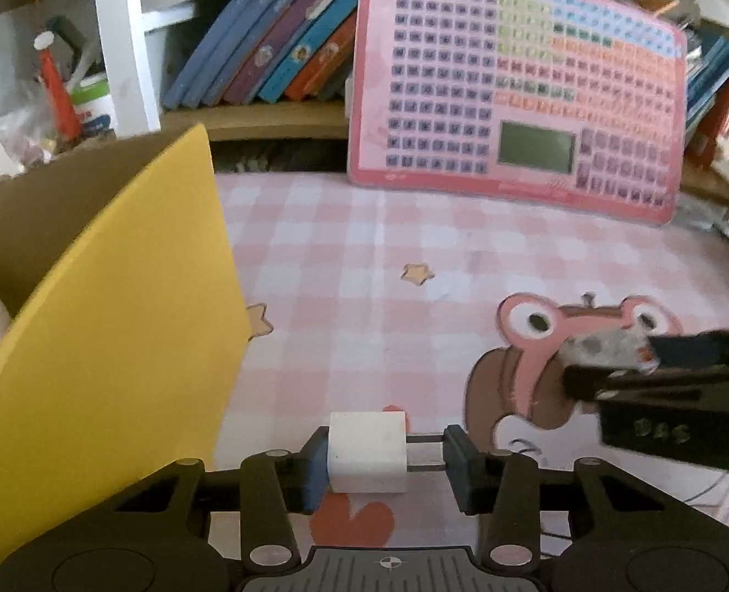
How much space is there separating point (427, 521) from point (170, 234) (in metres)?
0.145

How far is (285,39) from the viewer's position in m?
0.355

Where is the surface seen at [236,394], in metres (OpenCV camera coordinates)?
(-0.063, 0.047, 0.190)

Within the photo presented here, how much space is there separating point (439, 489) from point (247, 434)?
0.089 meters

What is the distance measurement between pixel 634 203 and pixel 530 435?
0.274 metres

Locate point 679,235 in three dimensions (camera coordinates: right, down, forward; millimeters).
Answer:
(309, -69, 317)

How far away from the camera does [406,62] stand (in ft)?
0.978

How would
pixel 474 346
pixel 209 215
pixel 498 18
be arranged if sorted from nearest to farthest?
pixel 209 215, pixel 474 346, pixel 498 18

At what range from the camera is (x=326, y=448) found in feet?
0.417

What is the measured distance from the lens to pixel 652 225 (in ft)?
1.060

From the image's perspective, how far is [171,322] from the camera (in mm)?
133

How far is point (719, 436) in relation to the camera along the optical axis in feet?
0.250

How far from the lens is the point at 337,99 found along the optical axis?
399 millimetres

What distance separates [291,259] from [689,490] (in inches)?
10.76

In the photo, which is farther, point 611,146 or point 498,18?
point 611,146

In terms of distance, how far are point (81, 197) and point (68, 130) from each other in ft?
1.063

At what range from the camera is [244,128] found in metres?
0.363

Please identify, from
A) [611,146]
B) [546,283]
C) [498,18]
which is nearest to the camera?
[546,283]

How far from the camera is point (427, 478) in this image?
15.9cm

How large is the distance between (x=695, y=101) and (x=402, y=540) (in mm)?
525

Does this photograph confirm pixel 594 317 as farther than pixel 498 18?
No

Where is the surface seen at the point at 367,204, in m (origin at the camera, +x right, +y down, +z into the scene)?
(0.002, -0.072, 0.319)

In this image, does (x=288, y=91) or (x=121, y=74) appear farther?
(x=288, y=91)
